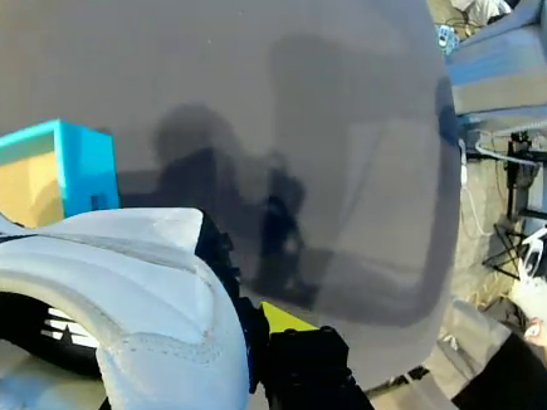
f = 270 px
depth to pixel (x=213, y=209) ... 36.4 cm
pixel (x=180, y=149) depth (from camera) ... 34.2 cm
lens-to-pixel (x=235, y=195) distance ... 36.9 cm
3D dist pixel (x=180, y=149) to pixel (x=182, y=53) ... 14.4 cm
